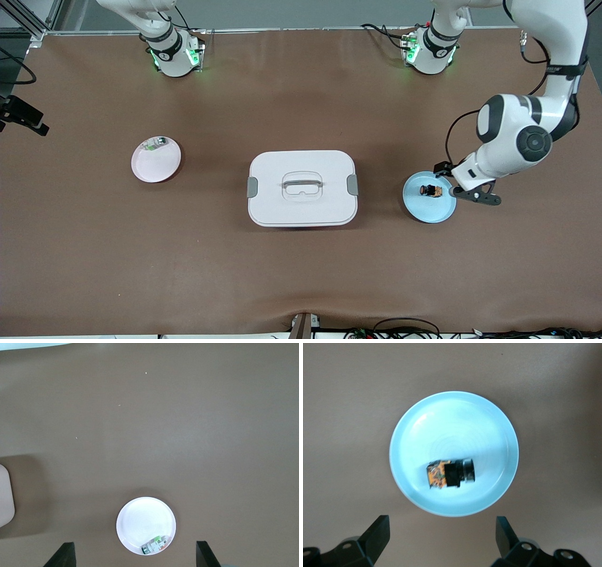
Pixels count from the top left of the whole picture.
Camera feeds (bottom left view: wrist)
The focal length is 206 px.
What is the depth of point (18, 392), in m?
0.632
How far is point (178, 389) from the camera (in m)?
0.630
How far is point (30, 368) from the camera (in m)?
0.629
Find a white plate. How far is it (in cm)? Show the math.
Position in the image: (142, 520)
Edges: (117, 533), (173, 515)
Size in pixels = √((173 − 117)² + (533 − 515)²) = 59 px
Actual size ≈ 18.4 cm
Depth = focal length × actual size ÷ size in pixels = 206 × 18.4 ÷ 59 = 64.2 cm
